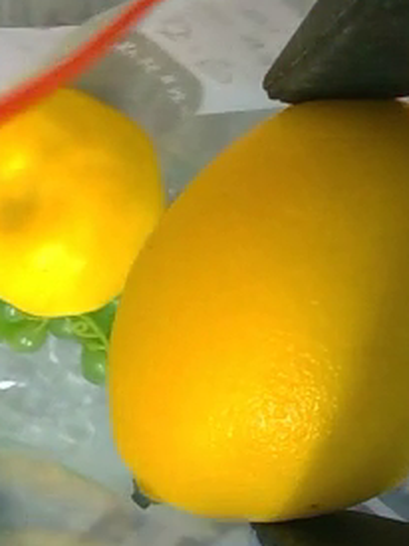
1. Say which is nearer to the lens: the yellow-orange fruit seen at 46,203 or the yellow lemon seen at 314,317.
yellow lemon
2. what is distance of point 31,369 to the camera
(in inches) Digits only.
15.1
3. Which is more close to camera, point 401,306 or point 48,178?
point 401,306
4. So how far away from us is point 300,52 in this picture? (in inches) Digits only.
4.7
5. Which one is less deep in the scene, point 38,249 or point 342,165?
point 342,165
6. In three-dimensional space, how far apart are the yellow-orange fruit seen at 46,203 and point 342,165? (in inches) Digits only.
4.9
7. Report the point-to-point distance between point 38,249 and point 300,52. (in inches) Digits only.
5.1
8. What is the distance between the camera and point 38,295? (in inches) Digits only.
9.3
